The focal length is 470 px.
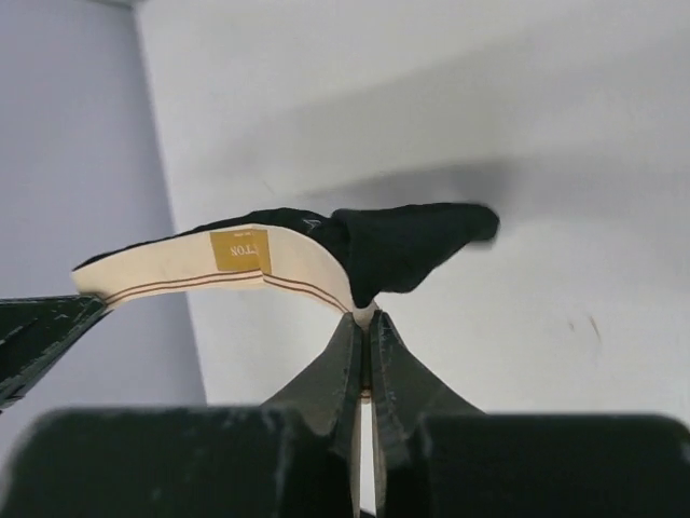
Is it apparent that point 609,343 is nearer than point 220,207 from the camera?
Yes

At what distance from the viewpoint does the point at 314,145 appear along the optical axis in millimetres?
489

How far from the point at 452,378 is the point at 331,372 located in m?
0.346

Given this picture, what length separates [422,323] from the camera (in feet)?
1.402

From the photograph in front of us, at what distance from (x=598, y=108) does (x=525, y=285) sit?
13.4 cm

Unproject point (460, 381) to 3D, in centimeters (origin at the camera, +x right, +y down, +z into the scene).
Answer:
(10.3, 10.8, 40.8)

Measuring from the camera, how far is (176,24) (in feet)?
2.070

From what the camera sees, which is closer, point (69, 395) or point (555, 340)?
point (555, 340)

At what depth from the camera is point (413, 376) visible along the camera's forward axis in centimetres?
9.0

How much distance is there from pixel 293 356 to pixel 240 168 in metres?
0.241

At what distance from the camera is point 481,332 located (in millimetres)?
385

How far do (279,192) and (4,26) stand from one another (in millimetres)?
436

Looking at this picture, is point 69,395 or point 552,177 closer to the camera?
point 552,177

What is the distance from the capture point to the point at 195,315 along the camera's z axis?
0.737 metres

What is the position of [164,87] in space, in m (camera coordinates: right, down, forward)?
(-0.258, -0.245, 0.676)

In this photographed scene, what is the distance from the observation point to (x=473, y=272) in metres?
0.380

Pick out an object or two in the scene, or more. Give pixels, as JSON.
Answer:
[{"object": "underwear", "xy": [268, 260]}]

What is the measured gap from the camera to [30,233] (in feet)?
2.114
